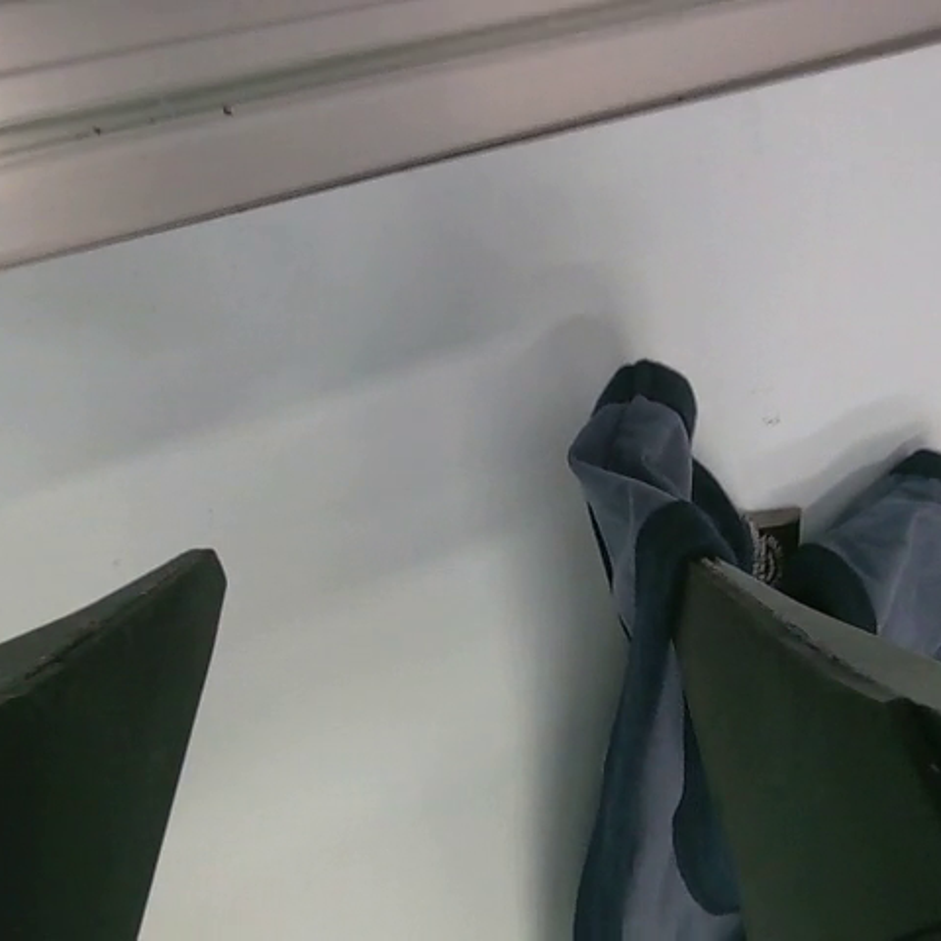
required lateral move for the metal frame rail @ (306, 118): Left.
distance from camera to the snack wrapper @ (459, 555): Not in view.
